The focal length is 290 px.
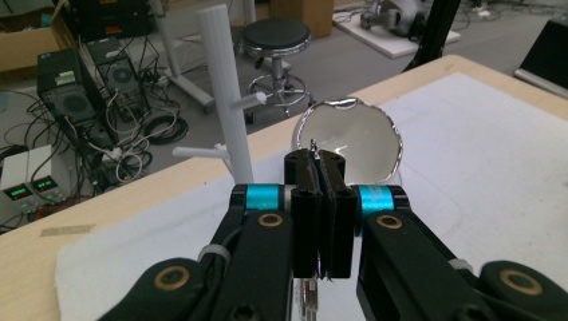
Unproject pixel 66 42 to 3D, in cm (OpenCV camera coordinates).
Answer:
(-148.5, -80.9, 196.5)

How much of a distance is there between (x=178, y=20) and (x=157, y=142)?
69.9 cm

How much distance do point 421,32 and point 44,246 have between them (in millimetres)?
2447

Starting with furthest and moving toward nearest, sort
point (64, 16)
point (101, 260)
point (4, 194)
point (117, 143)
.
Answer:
point (64, 16), point (117, 143), point (4, 194), point (101, 260)

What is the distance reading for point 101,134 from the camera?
53.90 inches

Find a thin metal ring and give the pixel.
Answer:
(315, 147)

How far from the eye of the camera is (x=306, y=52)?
7.125ft

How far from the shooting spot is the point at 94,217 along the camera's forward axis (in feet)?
1.321

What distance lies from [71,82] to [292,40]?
939 mm

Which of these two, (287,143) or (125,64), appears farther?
(125,64)

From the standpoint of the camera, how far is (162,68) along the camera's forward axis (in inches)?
74.62

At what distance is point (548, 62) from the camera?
166.4 centimetres

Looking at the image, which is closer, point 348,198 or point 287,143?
point 348,198

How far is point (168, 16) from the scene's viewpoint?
155.0 cm

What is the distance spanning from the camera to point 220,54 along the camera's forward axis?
0.194 meters

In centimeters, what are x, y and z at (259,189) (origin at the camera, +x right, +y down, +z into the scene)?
(-0.8, 0.9, 8.9)

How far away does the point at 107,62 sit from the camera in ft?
4.478

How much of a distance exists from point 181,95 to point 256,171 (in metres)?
1.528
